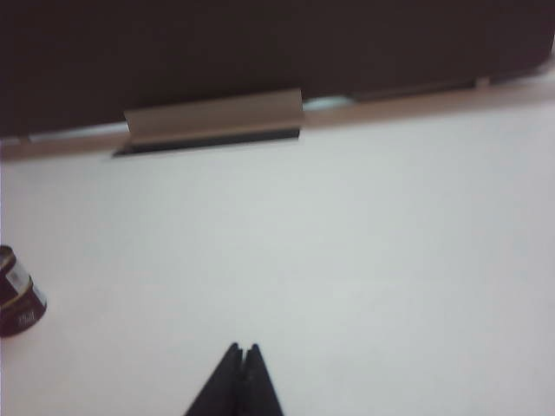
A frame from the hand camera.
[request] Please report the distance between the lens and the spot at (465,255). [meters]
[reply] Approximately 0.369 m.
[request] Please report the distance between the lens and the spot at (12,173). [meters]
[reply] Approximately 0.796 m.
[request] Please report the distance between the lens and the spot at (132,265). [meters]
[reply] Approximately 0.453 m.
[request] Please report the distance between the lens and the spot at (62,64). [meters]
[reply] Approximately 0.812 m.
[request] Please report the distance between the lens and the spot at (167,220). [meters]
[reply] Approximately 0.526 m.
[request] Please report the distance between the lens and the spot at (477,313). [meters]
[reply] Approximately 0.313 m.
